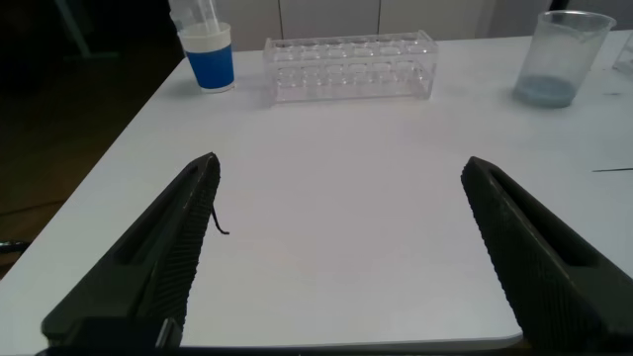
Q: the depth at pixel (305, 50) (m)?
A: 0.455 m
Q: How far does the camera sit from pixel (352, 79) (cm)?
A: 45.8 cm
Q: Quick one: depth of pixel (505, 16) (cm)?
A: 119.6 cm
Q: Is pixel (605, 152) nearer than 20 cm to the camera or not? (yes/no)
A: No
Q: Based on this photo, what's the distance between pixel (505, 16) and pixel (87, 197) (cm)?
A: 144.3 cm
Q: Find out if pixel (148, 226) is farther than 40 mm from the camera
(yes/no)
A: Yes
